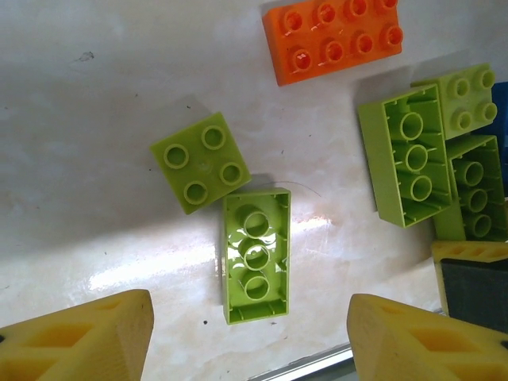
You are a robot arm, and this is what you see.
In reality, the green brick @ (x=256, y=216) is 1.2 in wide.
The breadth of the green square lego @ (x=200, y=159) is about 1.2 in.
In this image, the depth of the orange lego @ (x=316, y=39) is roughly 5.4 in.
